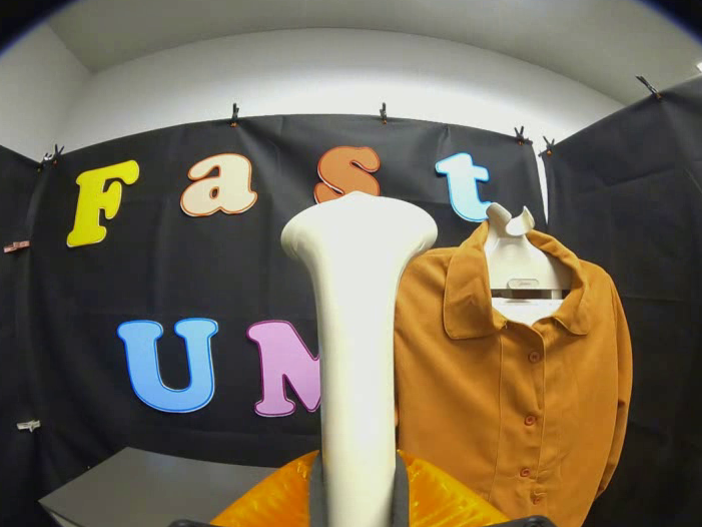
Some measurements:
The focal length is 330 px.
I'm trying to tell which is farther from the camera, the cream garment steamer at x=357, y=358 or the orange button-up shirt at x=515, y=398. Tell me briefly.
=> Farther: the orange button-up shirt
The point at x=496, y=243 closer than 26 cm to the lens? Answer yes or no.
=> no
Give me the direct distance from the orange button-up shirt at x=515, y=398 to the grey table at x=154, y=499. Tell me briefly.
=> About 56.8 cm, straight-line.
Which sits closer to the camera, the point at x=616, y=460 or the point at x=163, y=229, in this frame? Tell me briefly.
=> Looks like the point at x=616, y=460.
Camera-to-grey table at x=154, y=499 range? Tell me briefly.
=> I'd say 30.8 cm.
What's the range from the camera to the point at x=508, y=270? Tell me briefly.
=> The point at x=508, y=270 sits about 40.1 cm away.
